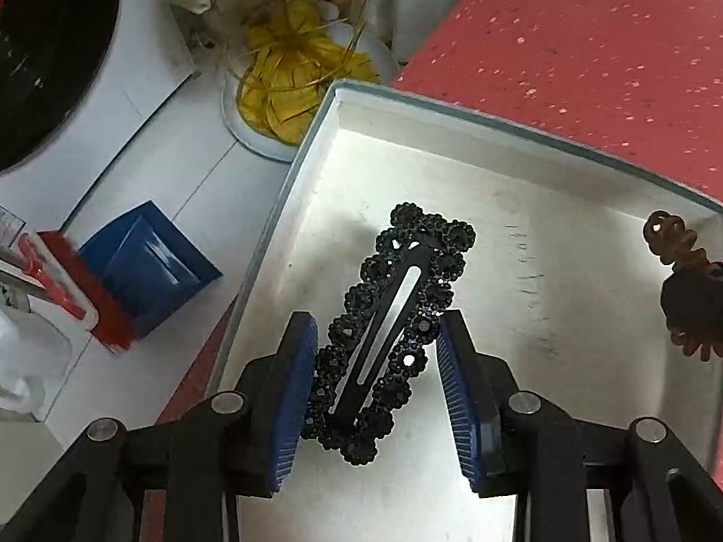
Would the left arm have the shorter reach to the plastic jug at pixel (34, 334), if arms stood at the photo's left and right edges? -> Yes
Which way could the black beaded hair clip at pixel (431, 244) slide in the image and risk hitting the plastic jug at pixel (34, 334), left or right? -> Left
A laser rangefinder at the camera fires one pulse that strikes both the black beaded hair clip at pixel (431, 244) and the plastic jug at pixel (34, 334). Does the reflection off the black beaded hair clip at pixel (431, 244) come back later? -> No
